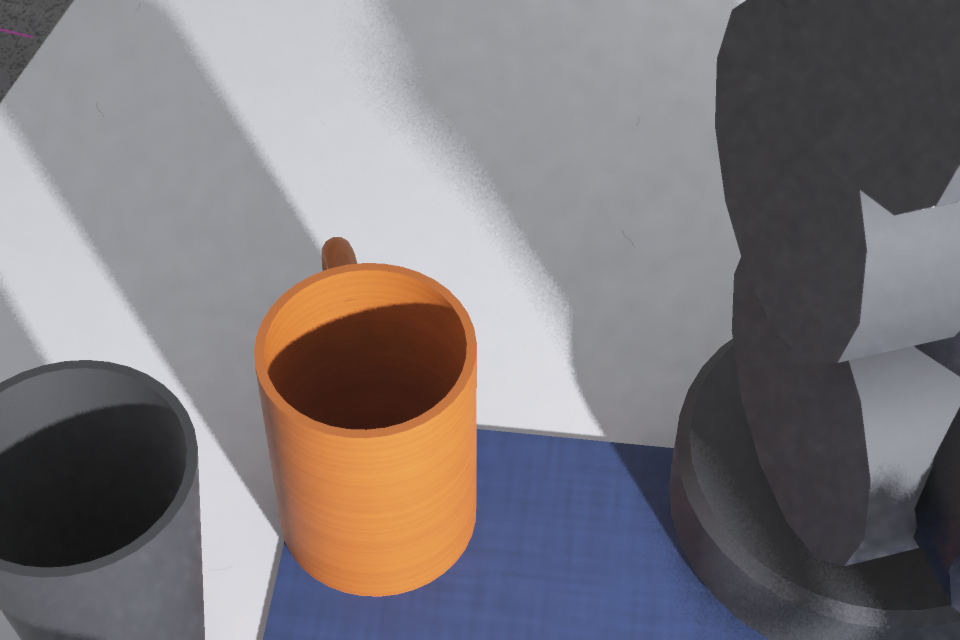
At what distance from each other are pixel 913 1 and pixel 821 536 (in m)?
0.192

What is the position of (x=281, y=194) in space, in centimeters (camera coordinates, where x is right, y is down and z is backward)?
(-7.8, -5.0, -68.1)

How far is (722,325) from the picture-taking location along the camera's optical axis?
640mm

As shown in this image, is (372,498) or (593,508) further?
(593,508)

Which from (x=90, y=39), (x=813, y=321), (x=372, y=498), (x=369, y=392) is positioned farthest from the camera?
(x=90, y=39)

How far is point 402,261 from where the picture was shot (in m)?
0.659

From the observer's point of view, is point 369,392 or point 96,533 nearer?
point 96,533

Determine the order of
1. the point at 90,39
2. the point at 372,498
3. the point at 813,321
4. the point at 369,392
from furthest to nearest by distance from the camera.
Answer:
the point at 90,39
the point at 369,392
the point at 372,498
the point at 813,321

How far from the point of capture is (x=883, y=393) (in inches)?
17.50

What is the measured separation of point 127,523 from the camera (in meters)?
0.542

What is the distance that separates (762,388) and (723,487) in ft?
0.155

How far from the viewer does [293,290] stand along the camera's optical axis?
53.0 cm

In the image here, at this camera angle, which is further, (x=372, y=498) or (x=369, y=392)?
(x=369, y=392)

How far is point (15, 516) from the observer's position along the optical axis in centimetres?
51.4

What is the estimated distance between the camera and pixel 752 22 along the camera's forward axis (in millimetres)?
441

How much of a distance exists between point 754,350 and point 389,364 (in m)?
0.125

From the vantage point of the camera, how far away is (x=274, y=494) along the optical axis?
0.592 metres

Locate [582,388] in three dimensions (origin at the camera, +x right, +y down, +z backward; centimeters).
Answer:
(3.7, 2.5, -62.1)

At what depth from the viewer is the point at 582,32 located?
741mm

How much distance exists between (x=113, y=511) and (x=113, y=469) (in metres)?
0.021

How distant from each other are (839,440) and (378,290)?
15.6 cm

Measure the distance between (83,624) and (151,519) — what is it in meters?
0.066

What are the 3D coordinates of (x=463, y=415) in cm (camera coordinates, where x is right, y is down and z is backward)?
(-0.5, 2.9, -51.6)
